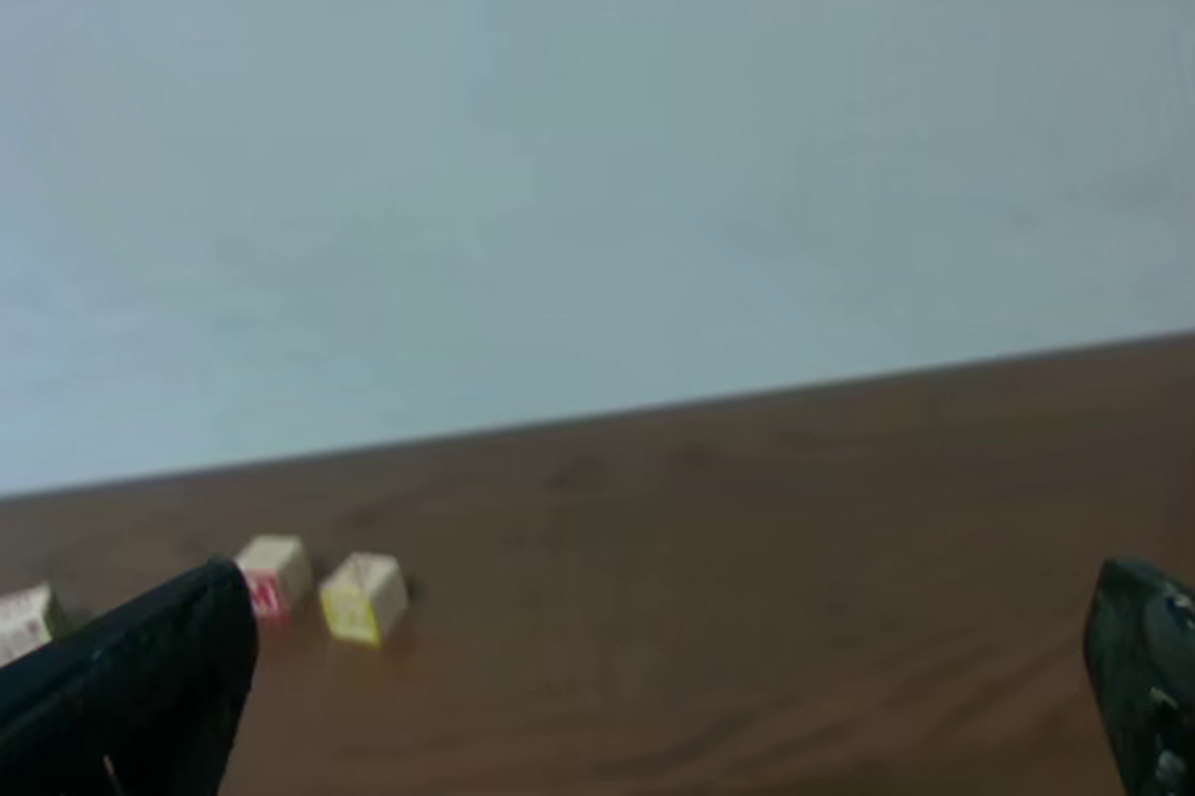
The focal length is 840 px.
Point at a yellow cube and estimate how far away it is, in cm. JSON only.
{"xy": [364, 597], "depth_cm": 42.6}
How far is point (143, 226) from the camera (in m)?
0.562
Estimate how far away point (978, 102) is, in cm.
61.2
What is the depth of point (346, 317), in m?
0.602
